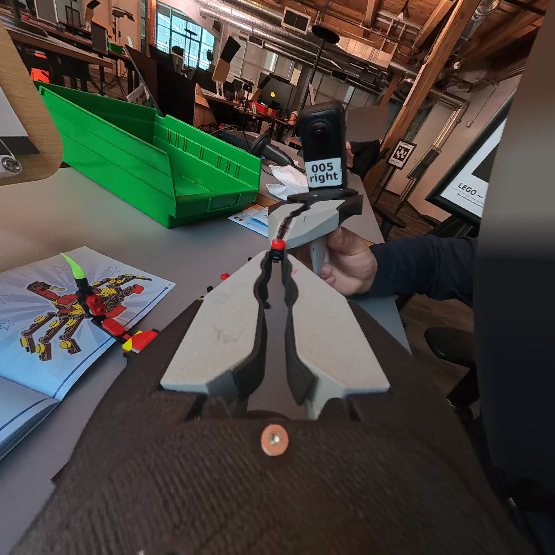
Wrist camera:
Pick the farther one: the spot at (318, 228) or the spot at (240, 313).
the spot at (318, 228)
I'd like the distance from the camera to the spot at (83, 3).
179.0 in
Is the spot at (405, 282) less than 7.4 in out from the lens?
no
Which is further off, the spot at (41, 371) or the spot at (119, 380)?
the spot at (41, 371)
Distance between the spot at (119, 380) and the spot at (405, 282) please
14.5 in
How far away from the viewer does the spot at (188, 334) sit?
3.1 in
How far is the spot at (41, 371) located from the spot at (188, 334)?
5.5 in
